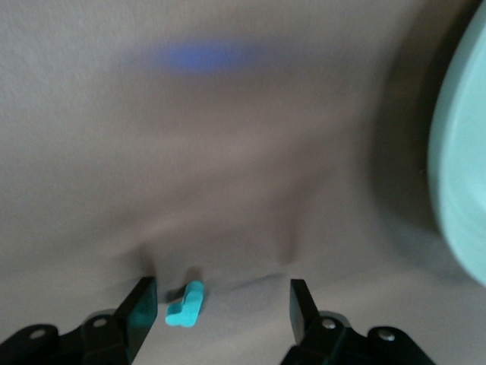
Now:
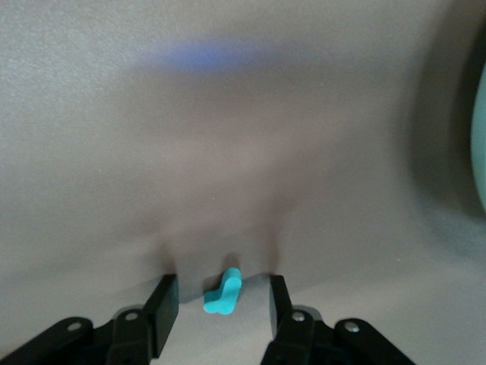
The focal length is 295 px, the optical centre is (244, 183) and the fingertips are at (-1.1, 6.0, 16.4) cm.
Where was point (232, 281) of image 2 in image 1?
[194, 295]
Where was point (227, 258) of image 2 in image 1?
[189, 271]
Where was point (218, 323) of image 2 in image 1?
[181, 335]
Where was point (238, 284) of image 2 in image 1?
[200, 298]
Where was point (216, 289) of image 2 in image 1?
[178, 301]
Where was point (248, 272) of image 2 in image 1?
[211, 285]
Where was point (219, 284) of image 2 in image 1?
[181, 296]
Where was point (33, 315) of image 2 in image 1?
out of view
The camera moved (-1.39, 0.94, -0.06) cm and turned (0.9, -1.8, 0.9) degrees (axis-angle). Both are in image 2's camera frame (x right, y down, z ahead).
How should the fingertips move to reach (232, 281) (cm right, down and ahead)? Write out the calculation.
In image 1: (194, 295)
Lens distortion: small
Corrected for the turn = (194, 295) rotated by (-0.9, 1.8, -0.9) degrees = (205, 300)
Disparity in x = 205 - 232 = -27 px
Pixels from centre = 205 - 244 = -39 px
Depth = (focal length * move right - pixels from centre * move ahead) / disparity = (295 * (-1.39) - (-39) * (-0.06)) / (-27) = (-410.05 - 2.34) / (-27) = -412.39 / (-27) = 15.3 cm
Right of the camera = (x - centre x) * depth / focal length = (232 - 244) * 15.3 / 295 = -0.6 cm
Down from the camera = (y - centre y) * depth / focal length = (281 - 183) * 15.3 / 295 = 5.1 cm
Offset = (right, down, depth) - fingertips = (-0.6, 5.1, 15.3) - (-1.1, 6.0, 16.4) = (0.5, -0.9, -1.1) cm
Between the fingers? yes
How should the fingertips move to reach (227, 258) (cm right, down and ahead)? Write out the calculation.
In image 1: (189, 271)
Lens distortion: small
Corrected for the turn = (189, 271) rotated by (-0.9, 1.8, -0.9) degrees = (200, 276)
Disparity in x = 200 - 227 = -27 px
Pixels from centre = 200 - 244 = -44 px
Depth = (focal length * move right - pixels from centre * move ahead) / disparity = (295 * (-1.39) - (-44) * (-0.06)) / (-27) = (-410.05 - 2.64) / (-27) = -412.69 / (-27) = 15.3 cm
Right of the camera = (x - centre x) * depth / focal length = (227 - 244) * 15.3 / 295 = -0.9 cm
Down from the camera = (y - centre y) * depth / focal length = (258 - 183) * 15.3 / 295 = 3.9 cm
Offset = (right, down, depth) - fingertips = (-0.9, 3.9, 15.3) - (-1.1, 6.0, 16.4) = (0.2, -2.1, -1.1) cm
Between the fingers? no
